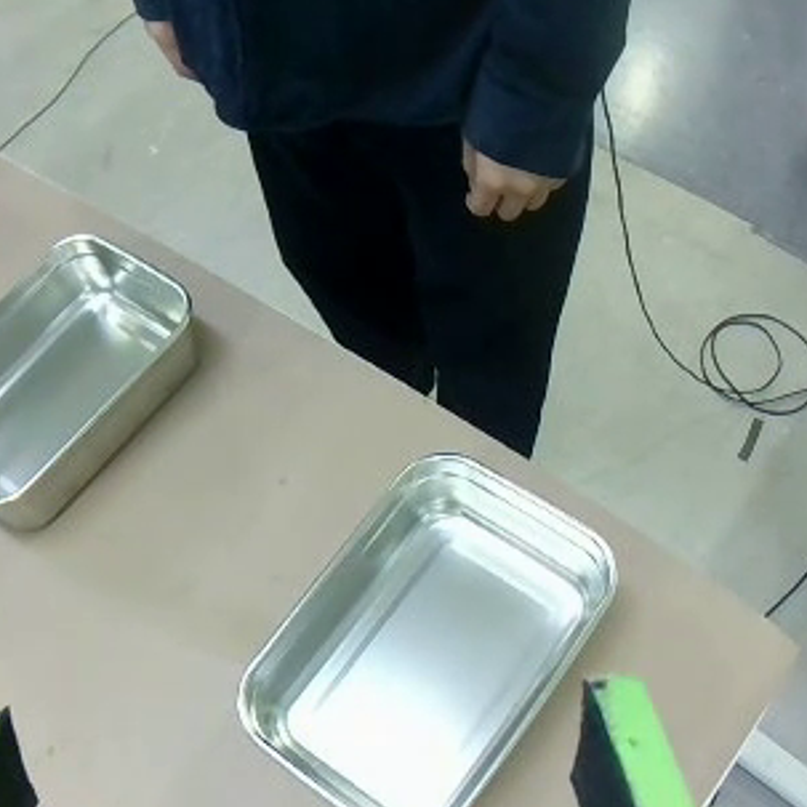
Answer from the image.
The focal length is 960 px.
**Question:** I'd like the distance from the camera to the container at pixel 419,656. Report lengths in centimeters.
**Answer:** Roughly 50.4 cm from the viewpoint.

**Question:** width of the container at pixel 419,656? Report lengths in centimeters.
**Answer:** Best guess: 12.9 cm.

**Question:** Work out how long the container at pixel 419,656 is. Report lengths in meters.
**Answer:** I'd say 0.184 m.

